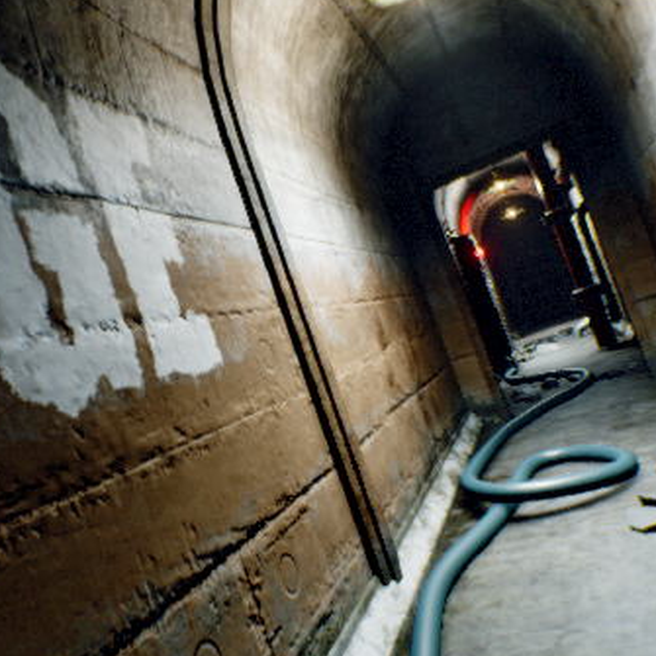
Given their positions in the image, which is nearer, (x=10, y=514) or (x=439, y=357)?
(x=10, y=514)

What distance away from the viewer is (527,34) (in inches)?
205

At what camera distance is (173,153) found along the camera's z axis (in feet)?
6.78

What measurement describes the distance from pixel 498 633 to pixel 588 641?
0.28m

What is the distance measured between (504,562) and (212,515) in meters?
1.56

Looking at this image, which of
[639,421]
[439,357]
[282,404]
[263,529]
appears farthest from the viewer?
[439,357]

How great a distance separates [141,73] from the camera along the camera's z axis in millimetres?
2038

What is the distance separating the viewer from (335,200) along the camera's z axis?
3960mm

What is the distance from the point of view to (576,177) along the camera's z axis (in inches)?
215

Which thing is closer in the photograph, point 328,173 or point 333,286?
point 333,286

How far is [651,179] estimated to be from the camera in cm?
448

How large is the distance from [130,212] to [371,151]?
12.9ft

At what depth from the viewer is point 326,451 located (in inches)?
95.6

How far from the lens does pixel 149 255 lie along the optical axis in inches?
67.3

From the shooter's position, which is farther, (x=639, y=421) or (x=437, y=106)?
(x=437, y=106)

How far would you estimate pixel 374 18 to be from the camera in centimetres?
429

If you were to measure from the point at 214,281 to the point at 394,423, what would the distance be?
5.70 ft

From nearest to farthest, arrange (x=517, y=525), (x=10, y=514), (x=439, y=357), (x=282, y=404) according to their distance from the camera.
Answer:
1. (x=10, y=514)
2. (x=282, y=404)
3. (x=517, y=525)
4. (x=439, y=357)

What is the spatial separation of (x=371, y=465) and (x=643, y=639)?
1226mm

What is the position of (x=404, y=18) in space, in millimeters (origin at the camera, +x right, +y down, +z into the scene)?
(488, -2137, 4572)

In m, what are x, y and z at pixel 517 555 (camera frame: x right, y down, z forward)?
(0.76, 0.94, 2.71)

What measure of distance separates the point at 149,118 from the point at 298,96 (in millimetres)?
1863

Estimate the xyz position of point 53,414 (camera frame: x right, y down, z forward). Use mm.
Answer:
(-546, 171, 1168)
